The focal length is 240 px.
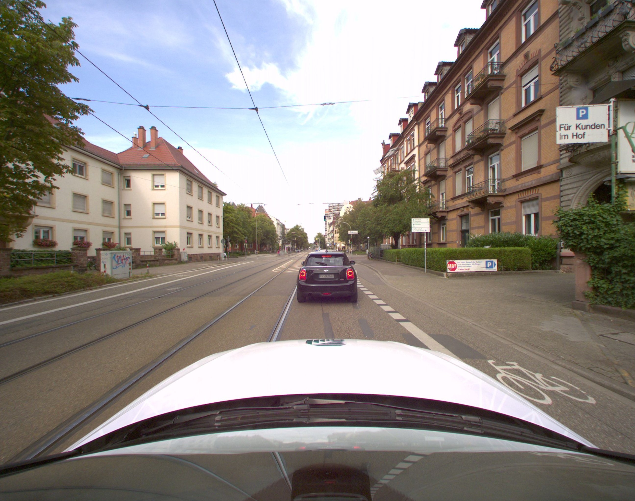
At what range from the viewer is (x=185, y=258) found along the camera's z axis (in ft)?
84.0

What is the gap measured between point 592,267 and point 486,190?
1330 centimetres

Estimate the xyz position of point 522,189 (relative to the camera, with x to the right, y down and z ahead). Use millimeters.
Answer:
(11269, -3332, 13365)

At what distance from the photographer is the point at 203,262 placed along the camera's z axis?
1153 inches

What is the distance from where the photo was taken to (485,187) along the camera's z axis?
16375mm

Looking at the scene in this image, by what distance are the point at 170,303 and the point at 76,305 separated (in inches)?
105

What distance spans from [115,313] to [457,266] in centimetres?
1273

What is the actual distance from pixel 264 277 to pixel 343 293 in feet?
26.1

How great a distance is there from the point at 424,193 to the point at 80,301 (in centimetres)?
2230

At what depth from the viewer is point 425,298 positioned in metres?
7.23

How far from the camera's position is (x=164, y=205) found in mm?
25007

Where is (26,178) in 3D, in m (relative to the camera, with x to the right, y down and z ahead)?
(-10.63, -2.49, 8.54)

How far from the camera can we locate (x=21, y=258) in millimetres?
11992

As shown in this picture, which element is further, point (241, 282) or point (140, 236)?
point (140, 236)

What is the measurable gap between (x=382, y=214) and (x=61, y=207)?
2642cm

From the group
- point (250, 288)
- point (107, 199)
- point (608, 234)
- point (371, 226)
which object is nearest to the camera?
point (608, 234)

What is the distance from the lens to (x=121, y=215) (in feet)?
81.7

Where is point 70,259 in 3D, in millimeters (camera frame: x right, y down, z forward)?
(-15218, 646, 14367)

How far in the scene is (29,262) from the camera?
1221cm

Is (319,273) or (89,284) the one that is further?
(89,284)

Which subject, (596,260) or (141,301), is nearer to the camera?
(596,260)

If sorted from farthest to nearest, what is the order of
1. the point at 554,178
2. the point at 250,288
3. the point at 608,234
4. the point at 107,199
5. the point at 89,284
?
the point at 107,199 → the point at 554,178 → the point at 89,284 → the point at 250,288 → the point at 608,234

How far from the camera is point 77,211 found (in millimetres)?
20453
